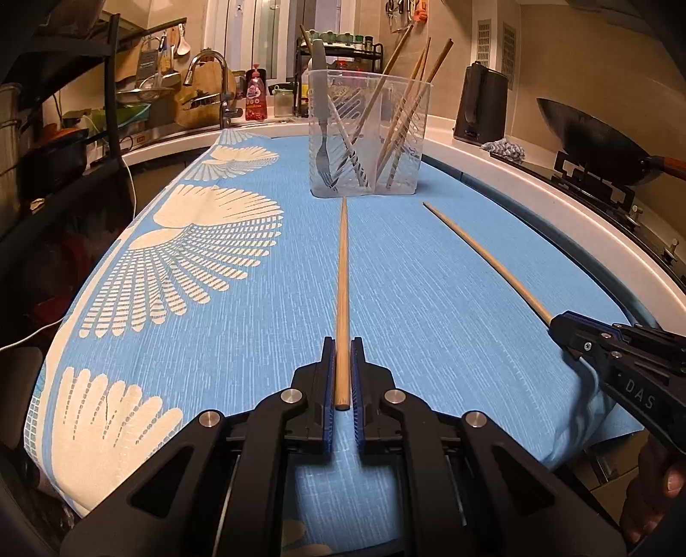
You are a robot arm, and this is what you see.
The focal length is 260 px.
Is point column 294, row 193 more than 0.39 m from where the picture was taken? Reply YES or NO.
NO

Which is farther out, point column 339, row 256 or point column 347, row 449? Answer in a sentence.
My answer is point column 339, row 256.

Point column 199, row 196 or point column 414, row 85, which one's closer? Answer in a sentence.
Point column 414, row 85 is in front.

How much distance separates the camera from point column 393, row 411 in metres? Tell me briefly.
Roughly 0.07 m.

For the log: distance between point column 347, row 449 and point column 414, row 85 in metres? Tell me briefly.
About 0.34 m, straight-line.

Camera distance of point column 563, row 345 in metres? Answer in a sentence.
It's 0.13 m away.

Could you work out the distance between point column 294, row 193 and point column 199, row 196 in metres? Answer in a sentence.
It's about 0.12 m.

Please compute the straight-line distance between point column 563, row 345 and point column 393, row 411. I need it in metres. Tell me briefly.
About 0.15 m apart.

